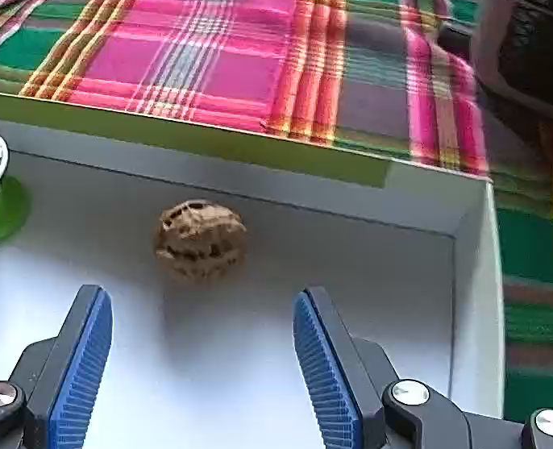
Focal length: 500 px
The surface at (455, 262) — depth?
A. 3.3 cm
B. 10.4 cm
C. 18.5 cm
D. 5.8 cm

C.

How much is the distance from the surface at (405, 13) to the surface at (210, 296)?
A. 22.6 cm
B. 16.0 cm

A.

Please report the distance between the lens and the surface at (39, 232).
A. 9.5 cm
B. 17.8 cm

B.

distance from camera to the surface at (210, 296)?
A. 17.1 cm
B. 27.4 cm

A.

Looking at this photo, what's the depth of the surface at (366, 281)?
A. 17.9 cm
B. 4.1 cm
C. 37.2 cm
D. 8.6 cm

A.

